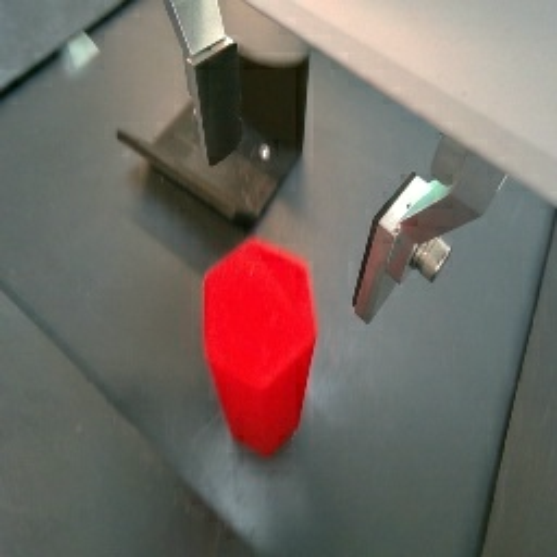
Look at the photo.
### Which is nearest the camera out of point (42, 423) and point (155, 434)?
point (42, 423)

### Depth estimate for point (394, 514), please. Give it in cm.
19.8

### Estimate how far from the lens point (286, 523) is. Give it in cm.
19.7

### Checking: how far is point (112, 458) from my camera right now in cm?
18.6

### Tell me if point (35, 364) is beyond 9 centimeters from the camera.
yes

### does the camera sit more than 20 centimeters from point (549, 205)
yes

